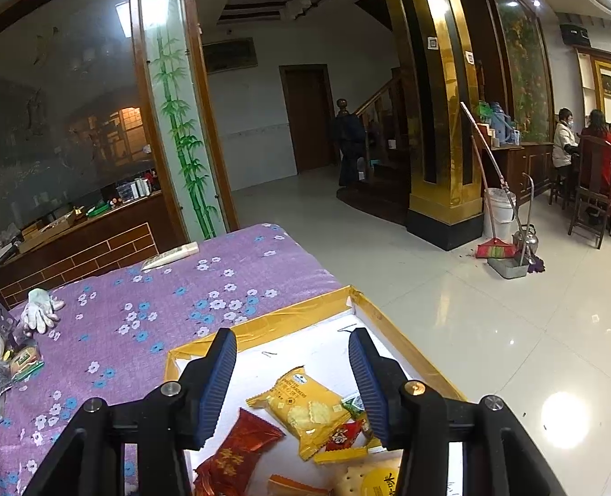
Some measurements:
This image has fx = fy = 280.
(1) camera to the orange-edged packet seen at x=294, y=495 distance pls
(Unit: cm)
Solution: 14 cm.
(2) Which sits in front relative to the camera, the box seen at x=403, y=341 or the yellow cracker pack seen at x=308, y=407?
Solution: The yellow cracker pack.
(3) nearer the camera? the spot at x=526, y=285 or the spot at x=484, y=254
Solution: The spot at x=526, y=285.
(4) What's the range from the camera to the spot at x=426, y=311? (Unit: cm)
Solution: 142 cm.
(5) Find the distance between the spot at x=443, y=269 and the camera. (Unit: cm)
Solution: 172 cm.
